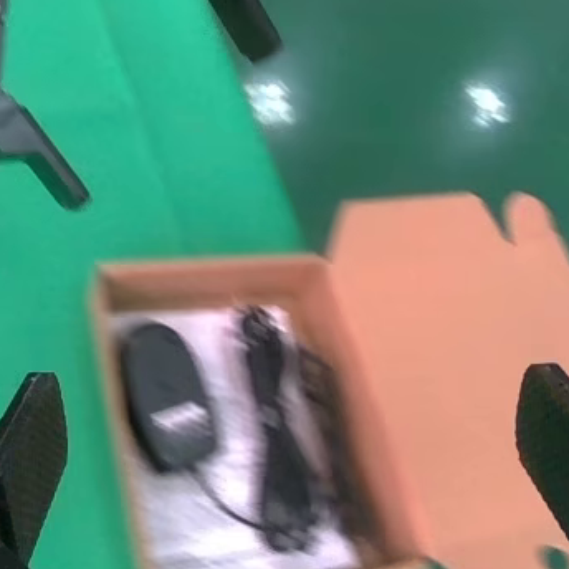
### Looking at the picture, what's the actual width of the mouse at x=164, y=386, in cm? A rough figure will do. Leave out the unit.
6

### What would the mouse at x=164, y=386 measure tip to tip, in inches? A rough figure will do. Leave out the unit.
4

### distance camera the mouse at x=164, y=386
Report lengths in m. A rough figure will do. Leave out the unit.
0.50

